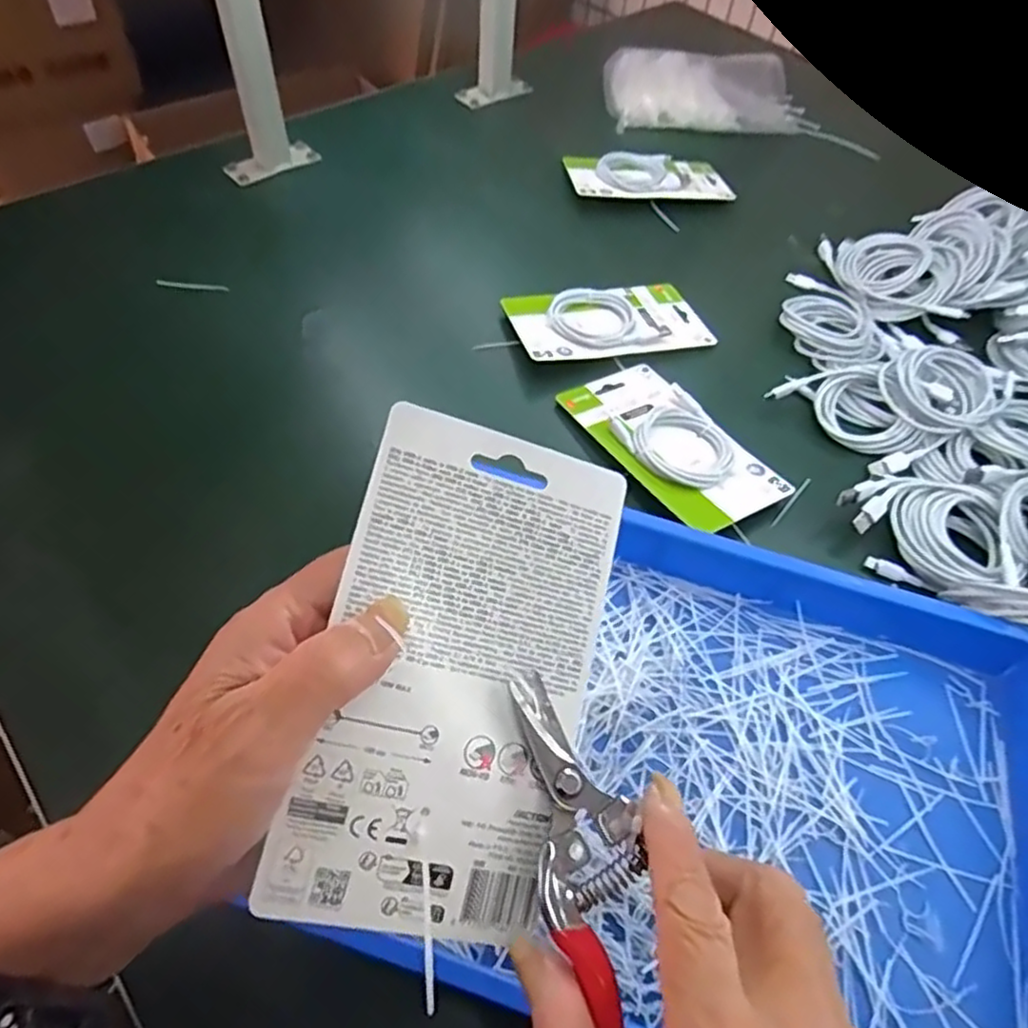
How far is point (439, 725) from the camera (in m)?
0.249
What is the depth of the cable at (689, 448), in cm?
53.9
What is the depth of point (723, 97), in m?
0.843
